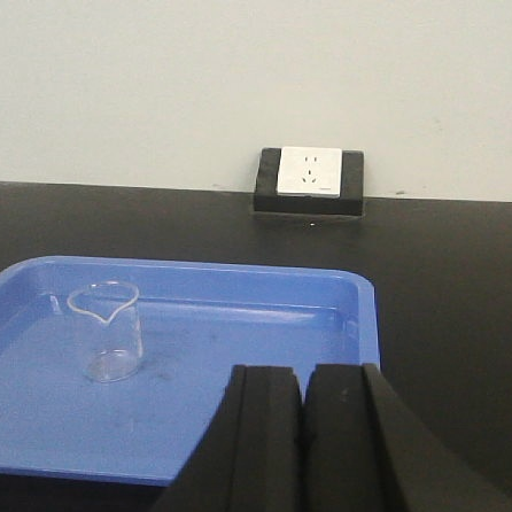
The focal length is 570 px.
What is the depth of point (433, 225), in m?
0.735
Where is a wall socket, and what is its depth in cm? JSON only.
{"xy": [309, 172], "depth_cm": 78.2}
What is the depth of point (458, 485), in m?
0.077
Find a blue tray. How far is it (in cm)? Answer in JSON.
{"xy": [18, 410], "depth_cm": 39.0}
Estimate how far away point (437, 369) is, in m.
0.443
